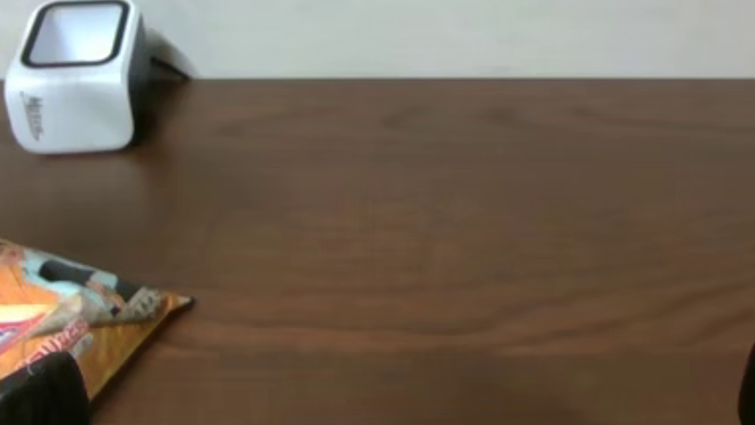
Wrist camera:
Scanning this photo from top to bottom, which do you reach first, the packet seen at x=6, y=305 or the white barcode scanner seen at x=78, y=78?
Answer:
the white barcode scanner
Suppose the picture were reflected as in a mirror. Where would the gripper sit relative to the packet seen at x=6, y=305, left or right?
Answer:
left
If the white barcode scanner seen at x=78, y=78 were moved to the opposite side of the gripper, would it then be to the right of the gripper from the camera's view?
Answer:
yes
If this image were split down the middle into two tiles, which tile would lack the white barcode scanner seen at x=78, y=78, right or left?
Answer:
right
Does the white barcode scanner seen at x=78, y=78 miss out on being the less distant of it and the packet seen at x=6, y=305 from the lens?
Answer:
yes
